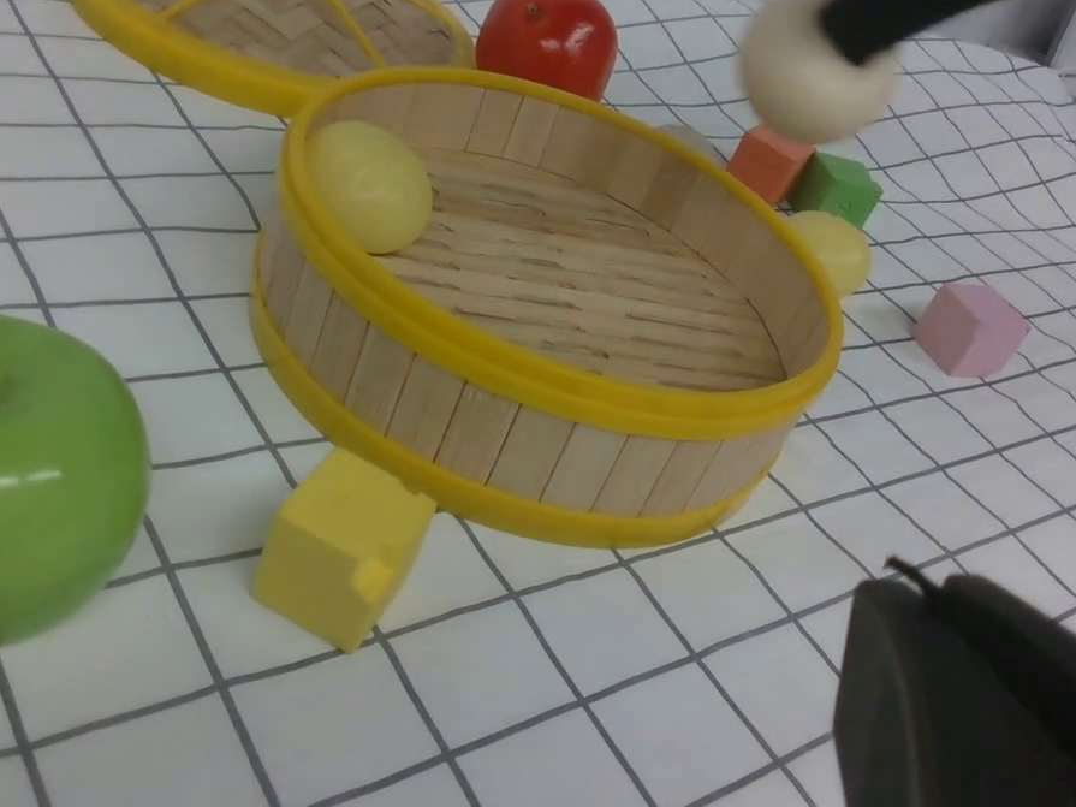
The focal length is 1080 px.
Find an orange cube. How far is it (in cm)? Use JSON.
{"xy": [768, 159], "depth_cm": 62.0}
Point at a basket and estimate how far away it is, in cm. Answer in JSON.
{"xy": [581, 339], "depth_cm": 40.6}
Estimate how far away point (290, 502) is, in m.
0.288
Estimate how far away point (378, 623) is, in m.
0.310
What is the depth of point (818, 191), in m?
0.617
